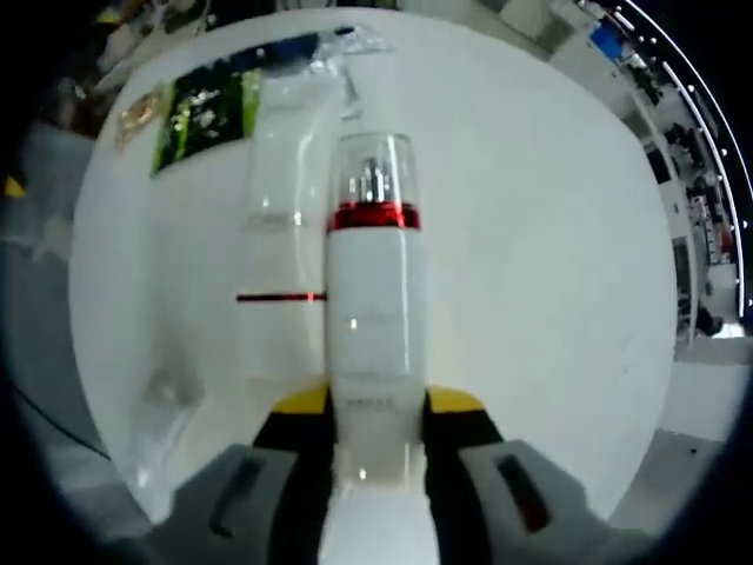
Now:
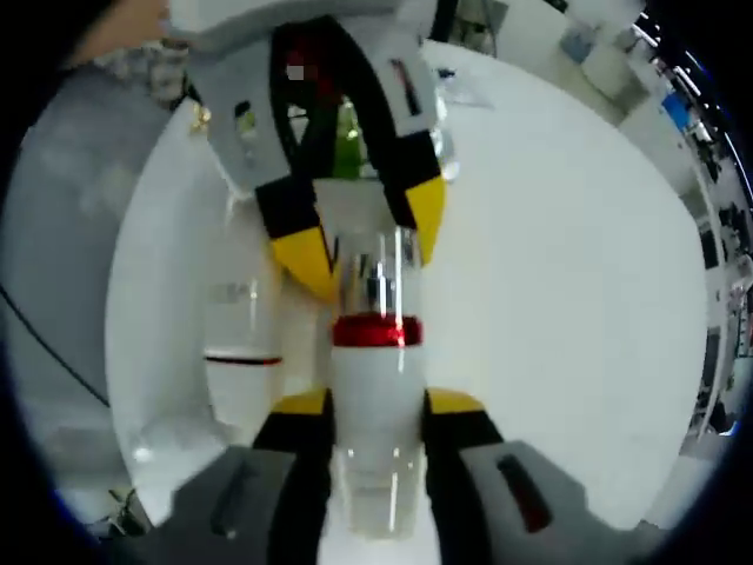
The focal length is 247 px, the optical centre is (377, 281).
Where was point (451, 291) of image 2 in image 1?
hidden
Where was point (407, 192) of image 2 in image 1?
moved
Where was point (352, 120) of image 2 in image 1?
[256, 89]
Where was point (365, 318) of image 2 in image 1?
moved
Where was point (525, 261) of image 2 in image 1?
[447, 172]
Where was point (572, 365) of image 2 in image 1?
[530, 267]
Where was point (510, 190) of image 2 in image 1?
[418, 113]
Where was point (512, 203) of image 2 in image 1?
[423, 124]
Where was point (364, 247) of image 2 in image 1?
moved
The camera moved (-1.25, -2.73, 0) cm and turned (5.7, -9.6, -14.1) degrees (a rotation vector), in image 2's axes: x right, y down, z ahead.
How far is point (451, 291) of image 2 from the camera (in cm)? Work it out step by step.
Same point in image 1: hidden, so can't triangulate
Depth by eye ~ 13.3 cm
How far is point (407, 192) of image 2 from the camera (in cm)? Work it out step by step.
Same point in image 1: it moved, so can't triangulate
Depth by eye ~ 9.7 cm
